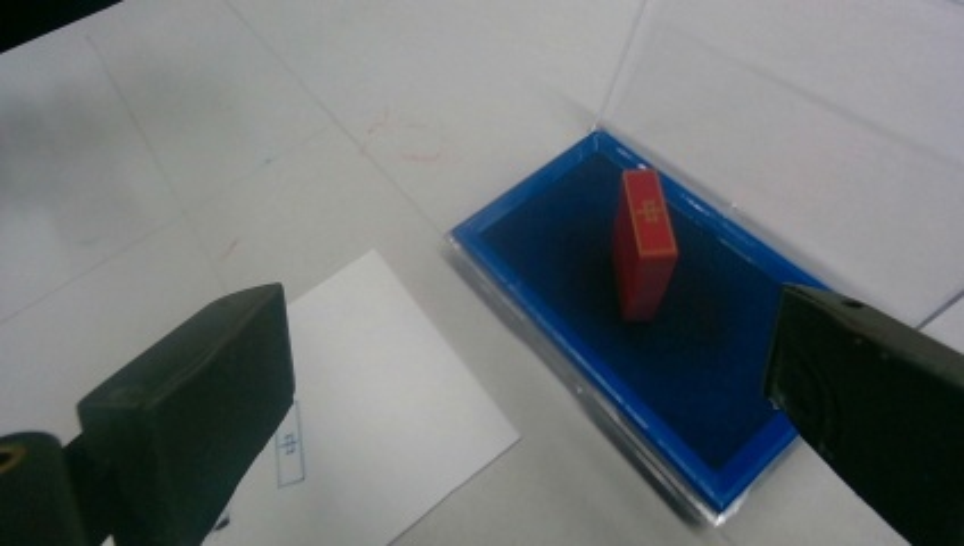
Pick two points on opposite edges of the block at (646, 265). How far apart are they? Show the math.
True size: about 4.9 cm
Edges: (646, 169), (646, 319)
Size in the image = 319 - 169 = 150 px
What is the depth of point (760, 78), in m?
0.24
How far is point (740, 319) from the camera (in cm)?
16.6
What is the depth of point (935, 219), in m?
0.19
